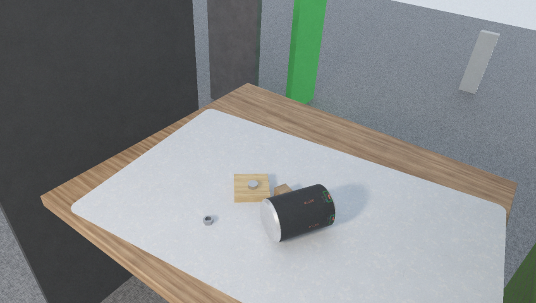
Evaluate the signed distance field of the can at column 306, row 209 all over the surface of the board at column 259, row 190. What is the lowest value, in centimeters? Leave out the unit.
4
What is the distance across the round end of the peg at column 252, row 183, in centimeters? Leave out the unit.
2
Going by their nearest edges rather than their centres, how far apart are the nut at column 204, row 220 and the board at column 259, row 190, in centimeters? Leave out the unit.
6
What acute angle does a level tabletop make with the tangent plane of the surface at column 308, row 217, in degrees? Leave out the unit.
60
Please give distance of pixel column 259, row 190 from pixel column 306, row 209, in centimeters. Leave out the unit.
13
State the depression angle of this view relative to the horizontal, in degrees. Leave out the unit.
36
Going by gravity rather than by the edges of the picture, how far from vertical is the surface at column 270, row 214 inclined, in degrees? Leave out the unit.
2
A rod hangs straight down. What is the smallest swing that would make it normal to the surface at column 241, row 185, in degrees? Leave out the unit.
0
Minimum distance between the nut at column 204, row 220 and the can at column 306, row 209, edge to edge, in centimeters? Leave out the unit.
8
